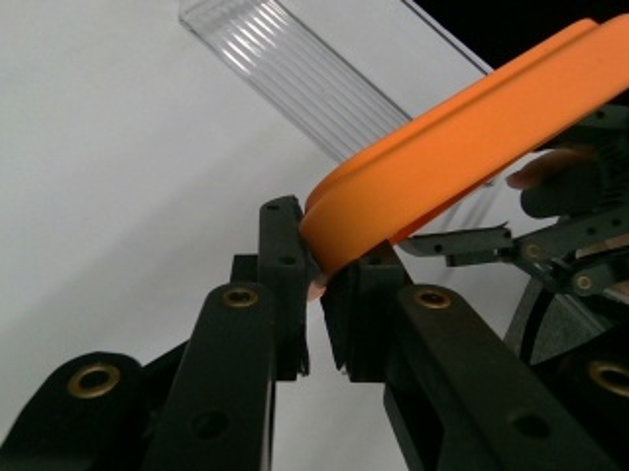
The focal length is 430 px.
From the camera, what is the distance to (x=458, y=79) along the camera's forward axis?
1.404ft

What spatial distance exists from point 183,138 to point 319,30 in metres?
0.176

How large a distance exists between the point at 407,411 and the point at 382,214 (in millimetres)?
37

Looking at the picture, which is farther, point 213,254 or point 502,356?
point 213,254

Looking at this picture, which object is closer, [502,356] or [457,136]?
[502,356]

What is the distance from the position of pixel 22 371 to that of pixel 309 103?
26.4 centimetres

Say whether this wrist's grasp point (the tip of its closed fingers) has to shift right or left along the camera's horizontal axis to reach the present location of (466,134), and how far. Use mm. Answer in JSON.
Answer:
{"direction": "right", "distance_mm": 29}

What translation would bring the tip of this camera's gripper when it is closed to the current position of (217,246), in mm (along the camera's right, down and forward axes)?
(-64, 5, 155)

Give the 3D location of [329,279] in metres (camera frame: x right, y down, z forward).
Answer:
(0.003, 0.010, 0.097)

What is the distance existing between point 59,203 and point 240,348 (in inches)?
8.90

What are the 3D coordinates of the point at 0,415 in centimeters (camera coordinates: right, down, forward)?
(-14.9, 8.5, 19.1)

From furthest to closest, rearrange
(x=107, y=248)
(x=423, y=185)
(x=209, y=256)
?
1. (x=209, y=256)
2. (x=107, y=248)
3. (x=423, y=185)

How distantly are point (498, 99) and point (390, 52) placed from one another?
35.1 centimetres

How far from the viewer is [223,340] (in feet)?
0.212

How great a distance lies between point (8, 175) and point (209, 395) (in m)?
0.248

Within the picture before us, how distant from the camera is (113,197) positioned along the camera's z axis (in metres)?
0.252

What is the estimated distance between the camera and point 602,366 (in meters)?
0.064

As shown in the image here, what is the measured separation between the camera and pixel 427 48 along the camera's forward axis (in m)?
0.430

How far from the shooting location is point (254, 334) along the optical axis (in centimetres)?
6.6

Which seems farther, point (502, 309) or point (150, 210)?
point (502, 309)

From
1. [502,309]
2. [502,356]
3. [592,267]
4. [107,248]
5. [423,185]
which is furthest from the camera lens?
[502,309]

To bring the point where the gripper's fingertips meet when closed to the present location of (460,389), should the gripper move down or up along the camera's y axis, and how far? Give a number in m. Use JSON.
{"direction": "down", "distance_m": 0.018}

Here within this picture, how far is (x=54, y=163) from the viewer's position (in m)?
0.246

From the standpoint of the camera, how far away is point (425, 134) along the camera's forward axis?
0.089 m

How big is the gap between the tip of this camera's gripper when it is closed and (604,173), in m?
0.147

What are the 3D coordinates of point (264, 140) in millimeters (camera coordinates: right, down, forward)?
(-37, -70, 312)

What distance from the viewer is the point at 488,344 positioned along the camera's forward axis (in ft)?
0.214
